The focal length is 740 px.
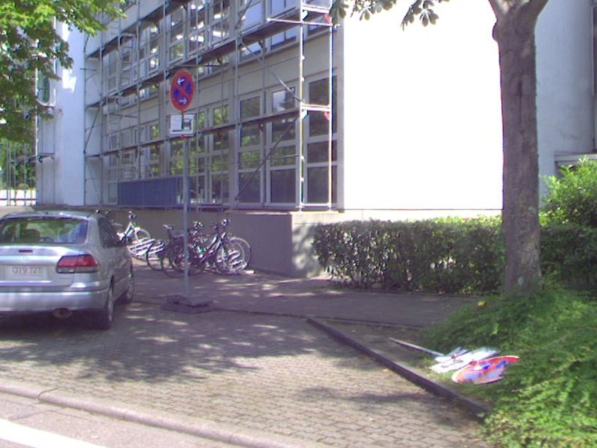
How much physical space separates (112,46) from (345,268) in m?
19.2

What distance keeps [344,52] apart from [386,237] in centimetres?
483

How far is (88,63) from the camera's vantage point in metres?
30.9

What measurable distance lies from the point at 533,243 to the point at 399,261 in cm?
531

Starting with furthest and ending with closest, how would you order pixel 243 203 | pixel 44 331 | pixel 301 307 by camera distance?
pixel 243 203, pixel 301 307, pixel 44 331

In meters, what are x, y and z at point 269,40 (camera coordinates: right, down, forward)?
(-0.74, -4.47, 18.58)

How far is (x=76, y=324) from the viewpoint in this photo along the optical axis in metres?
9.64

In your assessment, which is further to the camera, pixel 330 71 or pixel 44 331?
pixel 330 71

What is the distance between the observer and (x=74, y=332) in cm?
905

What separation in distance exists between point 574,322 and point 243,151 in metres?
14.1

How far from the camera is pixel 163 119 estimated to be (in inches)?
992

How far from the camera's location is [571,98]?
747 inches

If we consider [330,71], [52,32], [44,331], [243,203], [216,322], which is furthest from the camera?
[243,203]

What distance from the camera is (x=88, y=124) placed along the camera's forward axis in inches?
1222

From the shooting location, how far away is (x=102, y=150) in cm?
2858

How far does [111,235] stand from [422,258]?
16.4 ft

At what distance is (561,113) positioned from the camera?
18718mm

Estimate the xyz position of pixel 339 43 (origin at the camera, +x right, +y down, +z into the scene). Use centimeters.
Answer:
(87, -371, 1561)

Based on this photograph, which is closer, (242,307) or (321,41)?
(242,307)

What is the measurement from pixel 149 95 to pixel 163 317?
57.7 feet

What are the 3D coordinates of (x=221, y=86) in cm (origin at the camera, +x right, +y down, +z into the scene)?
(-221, -379, 2095)

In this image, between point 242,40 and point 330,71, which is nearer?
point 330,71

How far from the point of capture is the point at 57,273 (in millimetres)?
8375
